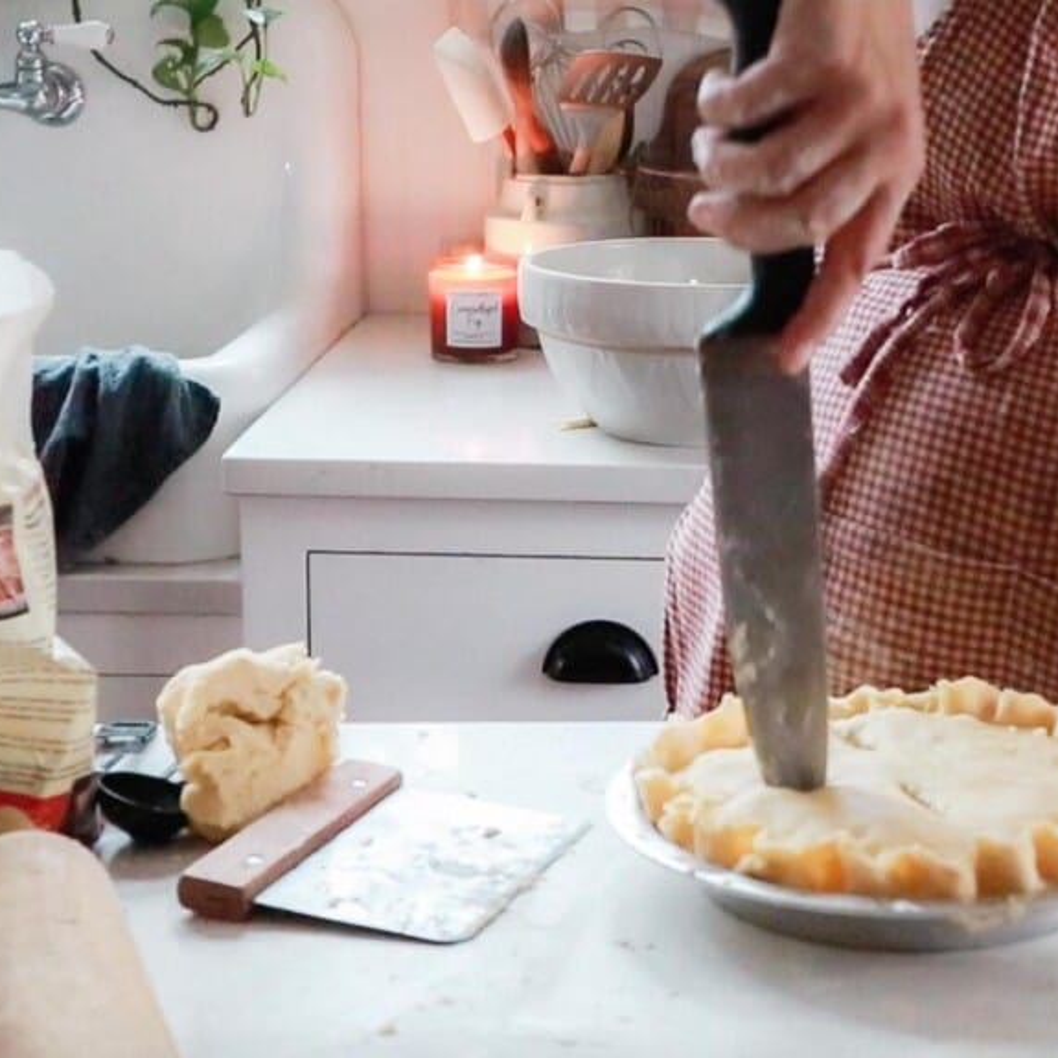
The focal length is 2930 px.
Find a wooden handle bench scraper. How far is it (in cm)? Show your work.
Position in the image: (379, 860)
Edges: (181, 878), (584, 828)
Span in the image = √((584 - 181)² + (878 - 828)²) = 406 px
Physical span ≈ 17.4 cm
Distance from the camera = focal length × physical span / span in the image = 2930 × 17.4 / 406 = 125.6 cm
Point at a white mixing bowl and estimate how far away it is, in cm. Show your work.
Position in the image: (632, 328)
Edges: (600, 241), (672, 442)
Span in the image = √((672 - 600)² + (442 - 241)²) = 214 px
Physical span ≈ 15.8 cm
Distance from the camera = focal length × physical span / span in the image = 2930 × 15.8 / 214 = 216.3 cm
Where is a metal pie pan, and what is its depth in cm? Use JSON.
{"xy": [878, 911], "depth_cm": 115.0}
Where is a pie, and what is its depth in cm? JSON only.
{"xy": [924, 797], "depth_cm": 122.9}
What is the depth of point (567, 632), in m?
2.179
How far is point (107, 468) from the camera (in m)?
2.215
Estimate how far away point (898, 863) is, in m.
1.159
